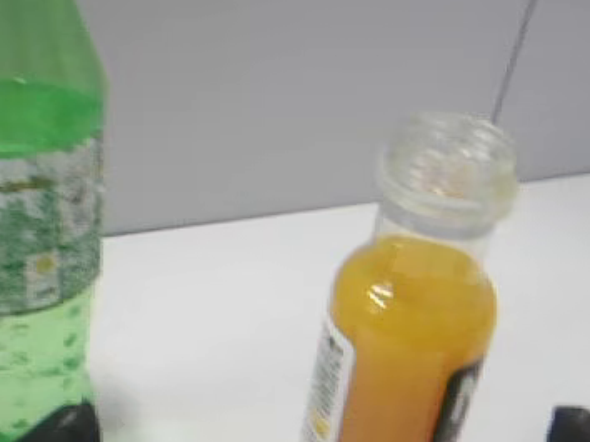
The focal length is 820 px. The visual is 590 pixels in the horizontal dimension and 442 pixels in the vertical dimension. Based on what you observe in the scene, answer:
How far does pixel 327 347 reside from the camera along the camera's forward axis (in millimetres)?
249

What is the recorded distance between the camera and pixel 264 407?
1.277 feet

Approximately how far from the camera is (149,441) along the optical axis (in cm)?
36.1

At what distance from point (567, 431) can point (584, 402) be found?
13.19 inches

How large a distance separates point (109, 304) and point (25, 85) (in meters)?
0.218

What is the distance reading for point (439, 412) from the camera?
0.798ft

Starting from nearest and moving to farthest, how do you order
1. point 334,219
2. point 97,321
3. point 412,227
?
point 412,227, point 97,321, point 334,219

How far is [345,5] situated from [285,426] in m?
0.259

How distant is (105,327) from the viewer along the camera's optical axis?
431 millimetres

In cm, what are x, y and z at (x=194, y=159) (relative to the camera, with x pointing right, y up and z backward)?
(-6.3, 3.9, -51.5)

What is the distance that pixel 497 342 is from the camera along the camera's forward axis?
17.90 inches

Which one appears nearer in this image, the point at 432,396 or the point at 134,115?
the point at 432,396

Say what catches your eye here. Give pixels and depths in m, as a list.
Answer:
- juice [390, 439]: 0.247 m
- green bottle [5, 205]: 0.258 m

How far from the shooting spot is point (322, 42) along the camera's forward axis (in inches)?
19.99

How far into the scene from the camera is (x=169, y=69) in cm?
47.9

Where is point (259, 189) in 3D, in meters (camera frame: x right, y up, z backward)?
(-0.024, 0.021, -0.543)

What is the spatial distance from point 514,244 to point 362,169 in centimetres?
11.6

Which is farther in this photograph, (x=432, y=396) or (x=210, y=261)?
(x=210, y=261)
